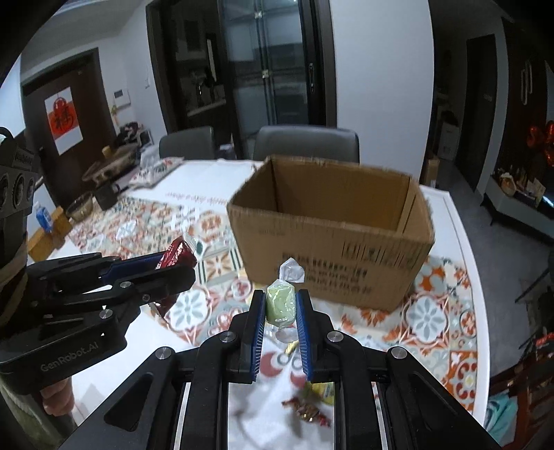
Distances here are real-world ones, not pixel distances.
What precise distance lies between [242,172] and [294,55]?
1074 millimetres

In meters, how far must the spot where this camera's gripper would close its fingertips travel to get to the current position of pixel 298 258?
0.127

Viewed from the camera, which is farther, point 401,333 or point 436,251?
point 436,251

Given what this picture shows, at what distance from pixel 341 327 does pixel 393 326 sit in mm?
78

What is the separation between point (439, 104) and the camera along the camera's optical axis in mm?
2171

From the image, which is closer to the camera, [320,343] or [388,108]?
[320,343]

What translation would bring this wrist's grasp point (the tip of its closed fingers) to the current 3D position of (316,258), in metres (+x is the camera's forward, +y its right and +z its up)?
(0.112, 0.041, 0.013)

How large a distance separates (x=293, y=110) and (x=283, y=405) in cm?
158.3

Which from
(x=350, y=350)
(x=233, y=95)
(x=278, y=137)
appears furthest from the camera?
(x=233, y=95)

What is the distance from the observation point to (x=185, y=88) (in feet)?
6.905

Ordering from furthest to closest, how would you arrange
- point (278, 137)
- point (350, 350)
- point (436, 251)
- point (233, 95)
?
point (233, 95)
point (278, 137)
point (436, 251)
point (350, 350)

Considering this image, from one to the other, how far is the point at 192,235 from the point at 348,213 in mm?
329

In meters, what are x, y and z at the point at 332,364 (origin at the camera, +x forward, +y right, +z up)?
(0.067, 0.019, -0.046)

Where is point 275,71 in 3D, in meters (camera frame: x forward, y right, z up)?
(1.147, -0.036, 1.157)

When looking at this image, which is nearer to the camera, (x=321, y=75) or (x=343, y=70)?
(x=343, y=70)

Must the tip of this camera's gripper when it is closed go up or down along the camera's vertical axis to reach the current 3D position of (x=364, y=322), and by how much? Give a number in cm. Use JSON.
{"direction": "down", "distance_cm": 8.3}

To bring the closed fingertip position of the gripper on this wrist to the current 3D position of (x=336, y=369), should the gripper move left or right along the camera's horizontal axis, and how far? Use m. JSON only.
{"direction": "right", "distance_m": 0.019}

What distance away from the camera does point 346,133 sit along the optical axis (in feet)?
1.989

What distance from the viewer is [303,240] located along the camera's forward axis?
0.227 metres

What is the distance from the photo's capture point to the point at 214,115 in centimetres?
217.2

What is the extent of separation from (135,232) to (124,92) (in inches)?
86.76

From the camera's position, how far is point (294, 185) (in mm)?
352

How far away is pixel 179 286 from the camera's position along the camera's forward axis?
12.1cm

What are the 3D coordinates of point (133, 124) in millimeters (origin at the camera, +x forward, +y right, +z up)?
(1607, -1533, 1191)

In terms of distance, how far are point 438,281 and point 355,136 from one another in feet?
1.654

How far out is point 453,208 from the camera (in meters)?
0.442

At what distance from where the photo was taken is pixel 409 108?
0.912 m
